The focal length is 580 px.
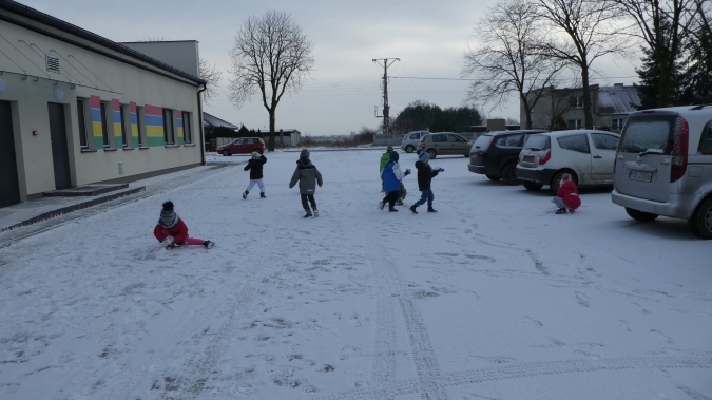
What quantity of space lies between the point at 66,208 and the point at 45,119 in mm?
3279

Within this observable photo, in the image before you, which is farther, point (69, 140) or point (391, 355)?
point (69, 140)

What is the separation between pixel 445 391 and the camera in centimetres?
391

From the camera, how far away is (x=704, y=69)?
35.9 metres

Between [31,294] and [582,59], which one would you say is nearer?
[31,294]

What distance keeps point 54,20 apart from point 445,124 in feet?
211

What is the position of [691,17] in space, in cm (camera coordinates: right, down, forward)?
(1225, -666, 2131)

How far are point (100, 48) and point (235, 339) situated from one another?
16016 mm

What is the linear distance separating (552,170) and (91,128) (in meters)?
13.2

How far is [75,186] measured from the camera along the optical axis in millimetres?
16281

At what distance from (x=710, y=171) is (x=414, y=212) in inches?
212

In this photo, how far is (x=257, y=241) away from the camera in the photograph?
934 centimetres

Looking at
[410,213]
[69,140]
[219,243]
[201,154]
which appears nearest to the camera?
[219,243]

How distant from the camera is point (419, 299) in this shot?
19.7 ft

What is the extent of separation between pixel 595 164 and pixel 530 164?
145cm

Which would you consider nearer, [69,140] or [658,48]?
[69,140]

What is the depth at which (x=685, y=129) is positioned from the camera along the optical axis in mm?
8203

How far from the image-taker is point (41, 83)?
14133 millimetres

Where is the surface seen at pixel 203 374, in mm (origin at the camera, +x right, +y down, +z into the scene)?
(-1115, 1268, 4254)

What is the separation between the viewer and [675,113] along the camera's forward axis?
27.6ft

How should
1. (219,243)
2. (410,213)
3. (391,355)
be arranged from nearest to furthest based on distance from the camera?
1. (391,355)
2. (219,243)
3. (410,213)

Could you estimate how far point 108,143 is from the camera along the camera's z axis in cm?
1914

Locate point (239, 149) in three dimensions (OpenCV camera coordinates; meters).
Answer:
(-9.29, -4.05, 46.72)
